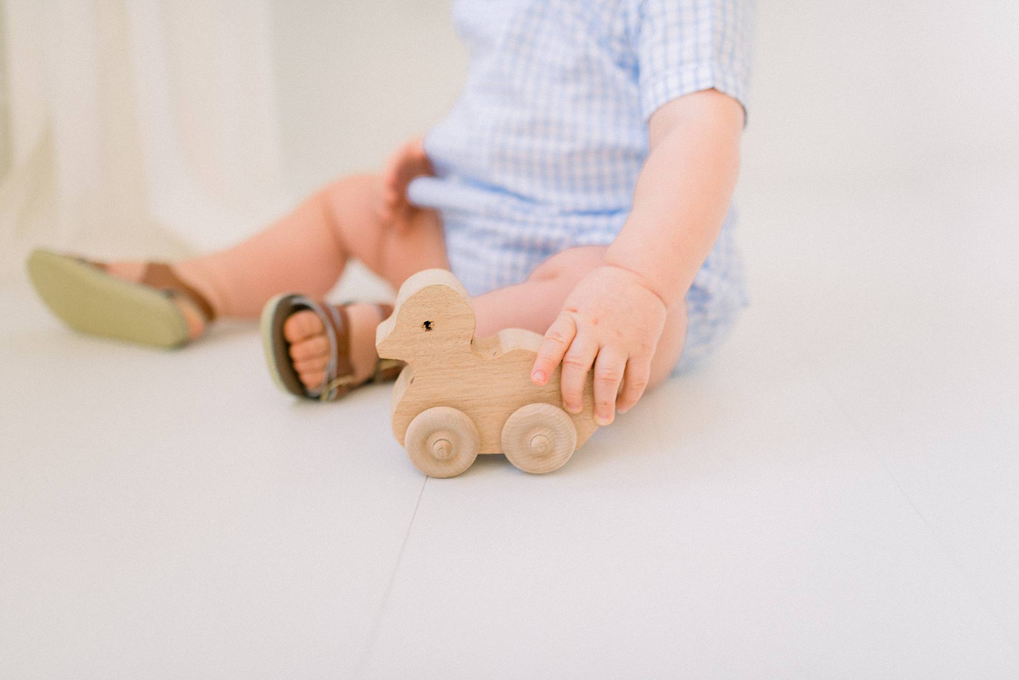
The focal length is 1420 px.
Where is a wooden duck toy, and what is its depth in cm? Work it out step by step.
Location: (471, 387)
Edges: (393, 314), (560, 466)
Span in pixels = √((560 - 393)² + (466 - 314)²) = 226 px
Physical span ≈ 12.1 cm
Distance from the camera = focal length × physical span / span in pixels = 1420 × 12.1 / 226 = 76.0 cm
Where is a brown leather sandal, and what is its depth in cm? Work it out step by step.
Location: (117, 298)
Edges: (29, 278), (209, 321)
Span in pixels = √((209 - 29)² + (321 - 278)²) = 185 px
Physical span ≈ 12.9 cm
Distance from the camera = focal length × physical span / span in pixels = 1420 × 12.9 / 185 = 99.0 cm
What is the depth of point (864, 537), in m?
0.703
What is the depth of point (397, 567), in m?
0.688
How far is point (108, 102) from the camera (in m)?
1.374
